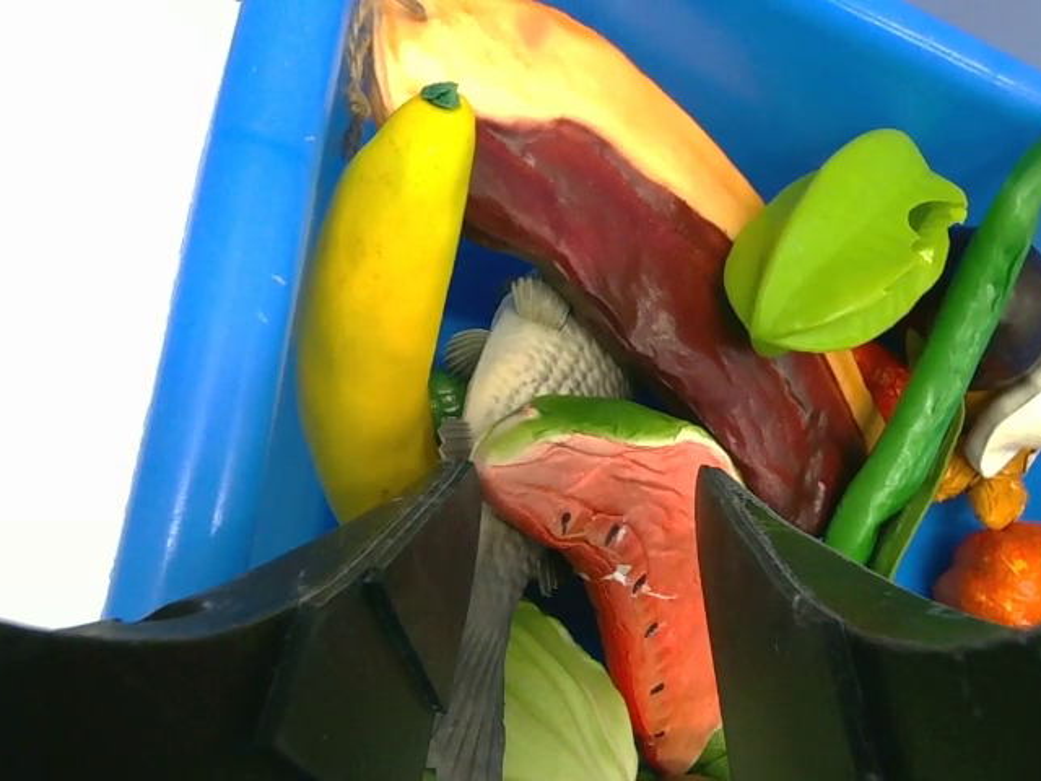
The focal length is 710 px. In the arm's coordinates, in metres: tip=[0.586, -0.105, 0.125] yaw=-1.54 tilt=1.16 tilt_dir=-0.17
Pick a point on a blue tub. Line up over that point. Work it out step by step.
Blue tub: at (791, 72)
Spot straight below the gripper: (561, 482)
Offset right in the image ~ 0.069 m
Offset up in the image ~ 0.125 m
Image right, in the arm's axes = (cos(yaw), sin(yaw)) = (cos(-1.54), sin(-1.54)) = (0.031, -1.000)
Image up, in the arm's axes = (-sin(yaw), cos(yaw)) = (1.000, 0.031)
Move = offset right * image right + offset up * image up = 0.069 * (0.031, -1.000) + 0.125 * (1.000, 0.031) = (0.127, -0.065) m
Target = tip + move = (0.586, -0.105) + (0.127, -0.065) = (0.713, -0.170) m
Distance to move = sqrt(0.127**2 + (-0.065)**2) = 0.143 m
Already lined up (within 0.02 m)? 0.143 >= 0.02, so no
